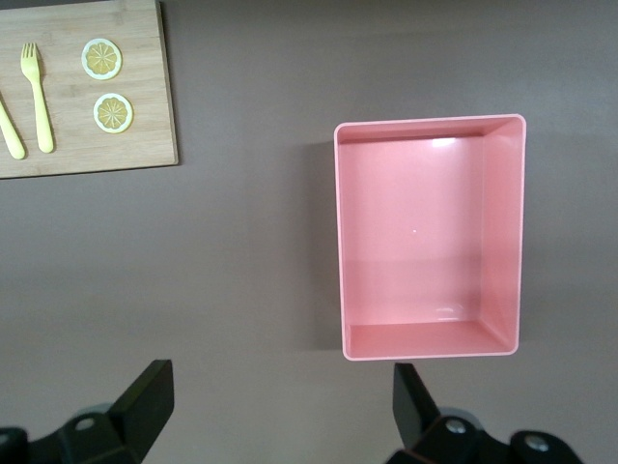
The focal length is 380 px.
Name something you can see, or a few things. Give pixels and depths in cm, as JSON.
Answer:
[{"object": "empty pink bin", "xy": [517, 232], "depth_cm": 49.4}]

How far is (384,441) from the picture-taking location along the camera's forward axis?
2.121ft

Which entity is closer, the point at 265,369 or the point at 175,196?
the point at 175,196

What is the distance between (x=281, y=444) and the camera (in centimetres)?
65.4

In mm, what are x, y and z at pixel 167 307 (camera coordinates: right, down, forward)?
(-241, 124, 624)

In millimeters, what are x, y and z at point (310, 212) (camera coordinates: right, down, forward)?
(-1, -34, 591)

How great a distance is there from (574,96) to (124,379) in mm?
856

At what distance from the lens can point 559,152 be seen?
562 mm

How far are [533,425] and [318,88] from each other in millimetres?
663

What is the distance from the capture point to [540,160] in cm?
56.5

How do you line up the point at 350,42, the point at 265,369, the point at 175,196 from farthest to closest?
the point at 265,369 → the point at 175,196 → the point at 350,42

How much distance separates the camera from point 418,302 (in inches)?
23.93

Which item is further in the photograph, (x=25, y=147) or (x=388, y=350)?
(x=25, y=147)

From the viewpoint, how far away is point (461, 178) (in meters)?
0.575

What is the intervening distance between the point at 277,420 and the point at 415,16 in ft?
2.248

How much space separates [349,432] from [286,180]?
17.57 inches

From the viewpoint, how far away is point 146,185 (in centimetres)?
59.3

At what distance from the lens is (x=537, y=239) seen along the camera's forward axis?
58.4 cm
